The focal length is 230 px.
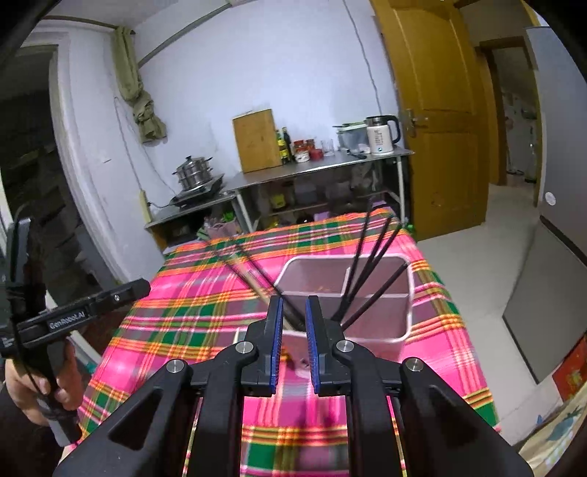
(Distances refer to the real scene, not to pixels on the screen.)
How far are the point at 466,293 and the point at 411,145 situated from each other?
3.204ft

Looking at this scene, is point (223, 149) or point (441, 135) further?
point (223, 149)

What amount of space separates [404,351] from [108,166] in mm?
1670

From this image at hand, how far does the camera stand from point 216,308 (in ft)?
1.45

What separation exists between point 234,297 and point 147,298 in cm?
30.3

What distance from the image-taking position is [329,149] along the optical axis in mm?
1455

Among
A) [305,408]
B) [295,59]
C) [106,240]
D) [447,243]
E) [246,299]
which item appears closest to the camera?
[305,408]

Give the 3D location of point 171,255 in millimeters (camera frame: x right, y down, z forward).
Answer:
(-437, 32, 743)

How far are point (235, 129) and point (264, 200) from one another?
59.0 centimetres

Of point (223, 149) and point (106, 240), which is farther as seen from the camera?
point (223, 149)

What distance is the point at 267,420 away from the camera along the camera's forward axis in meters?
0.23

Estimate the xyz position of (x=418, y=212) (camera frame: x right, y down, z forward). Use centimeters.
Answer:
(90.1, -23.8, 142.1)

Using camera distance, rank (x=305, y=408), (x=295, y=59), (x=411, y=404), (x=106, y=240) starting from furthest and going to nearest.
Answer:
(x=295, y=59) > (x=106, y=240) > (x=305, y=408) > (x=411, y=404)

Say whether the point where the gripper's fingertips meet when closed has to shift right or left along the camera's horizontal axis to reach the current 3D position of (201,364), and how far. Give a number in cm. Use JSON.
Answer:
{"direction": "left", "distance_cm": 3.5}

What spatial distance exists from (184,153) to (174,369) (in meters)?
1.89

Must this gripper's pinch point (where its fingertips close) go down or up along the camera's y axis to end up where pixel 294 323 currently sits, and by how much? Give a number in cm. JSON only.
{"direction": "down", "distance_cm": 5.3}

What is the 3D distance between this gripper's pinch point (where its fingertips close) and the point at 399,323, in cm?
15.6

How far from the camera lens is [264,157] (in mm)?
1538

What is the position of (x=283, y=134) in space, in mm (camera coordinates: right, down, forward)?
(-55, -805, 1490)

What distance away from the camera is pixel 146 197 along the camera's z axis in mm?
1339

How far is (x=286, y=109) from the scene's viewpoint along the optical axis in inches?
55.94

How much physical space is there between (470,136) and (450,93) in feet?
1.18

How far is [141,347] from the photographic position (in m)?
0.38

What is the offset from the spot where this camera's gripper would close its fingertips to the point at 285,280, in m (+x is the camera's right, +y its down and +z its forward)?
(-0.008, 0.004, 0.143)

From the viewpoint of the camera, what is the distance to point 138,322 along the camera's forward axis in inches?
17.94

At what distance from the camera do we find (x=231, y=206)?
1386 millimetres
